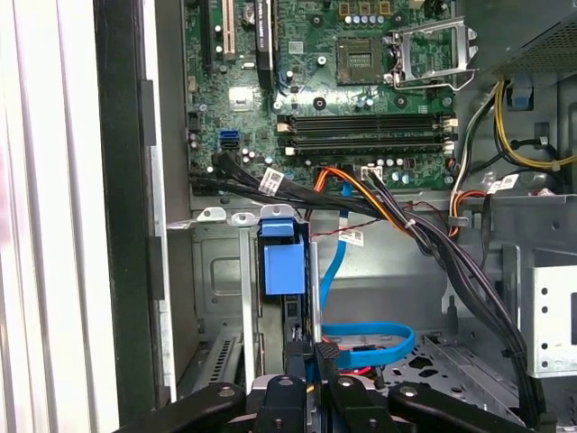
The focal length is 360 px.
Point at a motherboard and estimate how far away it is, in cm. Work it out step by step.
Position in the image: (291, 90)
Edges: (187, 95), (453, 95)
Size in the image = 453 − 187 = 266 px
Physical size ≈ 24.6 cm
Distance = focal length × physical size / size in the image = 360 × 24.6 / 266 = 33.3 cm
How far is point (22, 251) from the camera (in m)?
0.34
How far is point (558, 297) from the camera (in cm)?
19.1
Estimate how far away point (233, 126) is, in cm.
32.6
